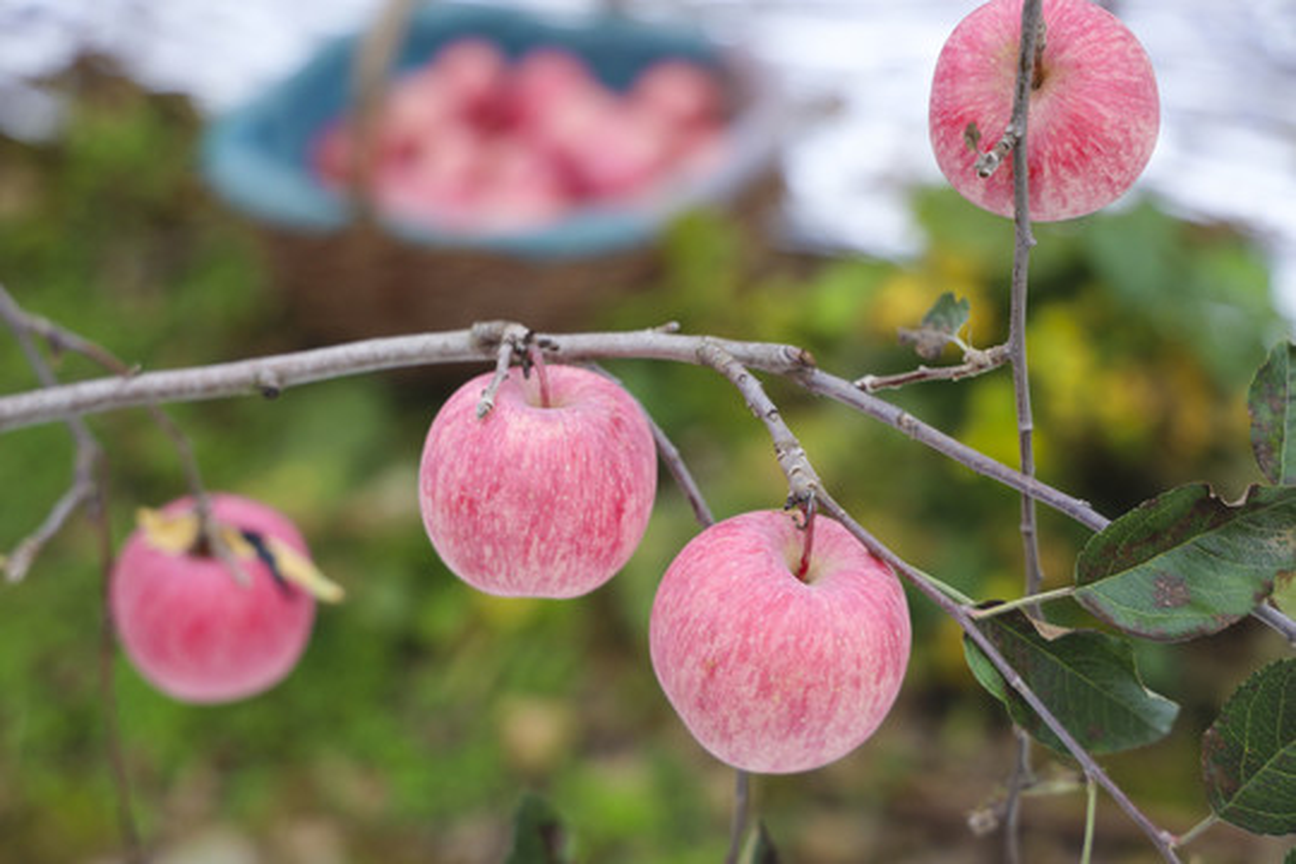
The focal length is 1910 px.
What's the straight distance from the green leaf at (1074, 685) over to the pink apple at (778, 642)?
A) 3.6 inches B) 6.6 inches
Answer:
A) 3.6 inches
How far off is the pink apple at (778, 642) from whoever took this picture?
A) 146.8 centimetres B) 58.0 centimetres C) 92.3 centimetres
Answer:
B) 58.0 centimetres
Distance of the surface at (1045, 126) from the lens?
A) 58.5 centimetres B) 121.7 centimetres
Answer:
A) 58.5 centimetres
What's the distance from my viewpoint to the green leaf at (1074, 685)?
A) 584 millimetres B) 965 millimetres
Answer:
A) 584 millimetres
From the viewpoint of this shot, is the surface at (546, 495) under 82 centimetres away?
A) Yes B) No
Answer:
A) Yes
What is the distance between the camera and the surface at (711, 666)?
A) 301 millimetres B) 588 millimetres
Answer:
B) 588 millimetres
